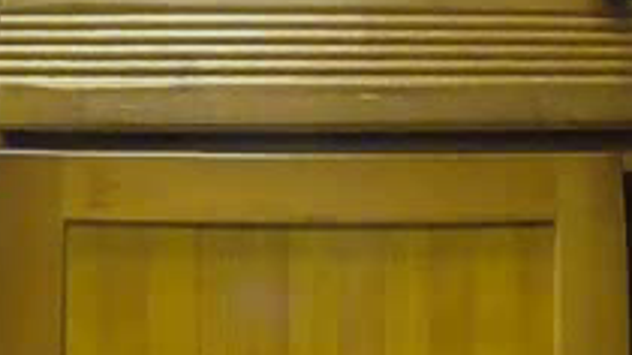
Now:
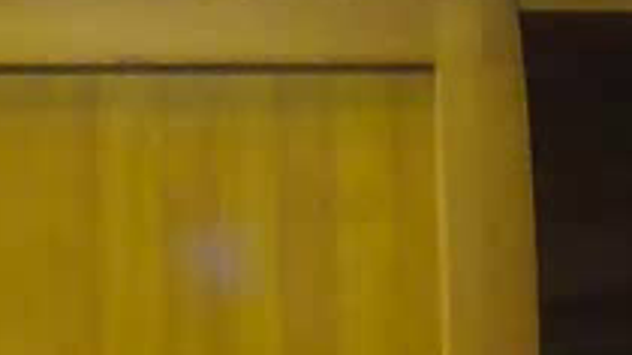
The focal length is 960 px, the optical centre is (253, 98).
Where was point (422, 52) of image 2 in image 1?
[545, 211]
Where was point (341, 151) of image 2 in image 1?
[480, 291]
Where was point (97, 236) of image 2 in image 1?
out of view
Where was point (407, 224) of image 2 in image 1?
[528, 347]
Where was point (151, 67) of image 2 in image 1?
[332, 225]
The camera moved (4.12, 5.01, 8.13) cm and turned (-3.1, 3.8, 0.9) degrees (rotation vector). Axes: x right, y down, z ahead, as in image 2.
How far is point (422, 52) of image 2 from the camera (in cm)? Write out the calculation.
Same point in image 1: (545, 211)
Lens distortion: too large to triangulate
Estimated depth ≈ 33.1 cm
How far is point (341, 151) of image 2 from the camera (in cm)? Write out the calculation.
Same point in image 1: (480, 291)
Lens distortion: too large to triangulate
Estimated depth ≈ 32.3 cm
